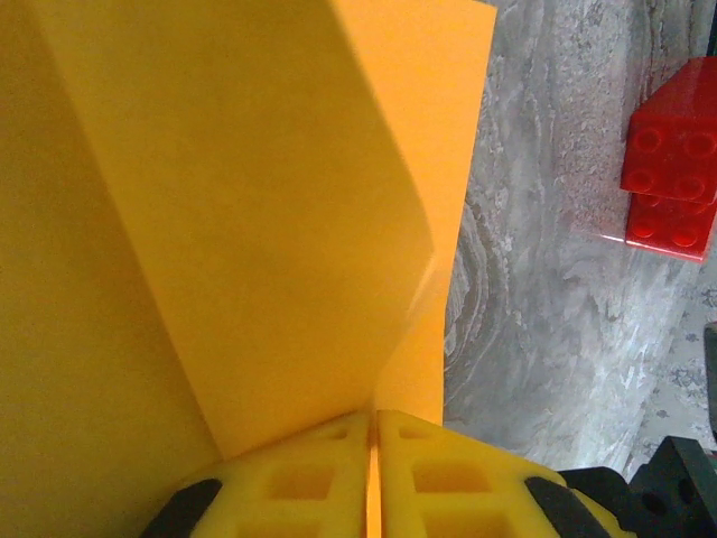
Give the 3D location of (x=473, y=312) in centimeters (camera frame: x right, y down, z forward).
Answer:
(2.9, 1.1, 11.7)

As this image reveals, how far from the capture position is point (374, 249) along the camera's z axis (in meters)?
0.079

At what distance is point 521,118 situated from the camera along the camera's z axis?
0.105m

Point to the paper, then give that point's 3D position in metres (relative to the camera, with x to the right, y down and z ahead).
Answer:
(281, 202), at (-0.012, -0.009, 0.062)

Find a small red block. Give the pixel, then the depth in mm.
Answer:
(672, 157), 159 mm

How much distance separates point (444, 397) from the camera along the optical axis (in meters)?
0.120

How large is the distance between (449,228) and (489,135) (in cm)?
2.3

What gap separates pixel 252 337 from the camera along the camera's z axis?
0.216ft

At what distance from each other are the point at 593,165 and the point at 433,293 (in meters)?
0.093

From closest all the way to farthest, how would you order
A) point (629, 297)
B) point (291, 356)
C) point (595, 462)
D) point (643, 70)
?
point (291, 356) → point (643, 70) → point (629, 297) → point (595, 462)

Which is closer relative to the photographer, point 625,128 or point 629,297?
point 625,128

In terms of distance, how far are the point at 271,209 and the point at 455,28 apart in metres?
0.047

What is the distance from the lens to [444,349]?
10.7cm

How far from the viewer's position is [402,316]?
3.57 inches

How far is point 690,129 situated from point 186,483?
0.599ft

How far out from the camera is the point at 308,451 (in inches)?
2.82

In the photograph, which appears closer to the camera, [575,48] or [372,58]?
[372,58]

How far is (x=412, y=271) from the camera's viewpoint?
89 mm

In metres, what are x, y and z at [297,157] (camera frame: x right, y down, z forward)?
(-0.009, -0.016, 0.062)
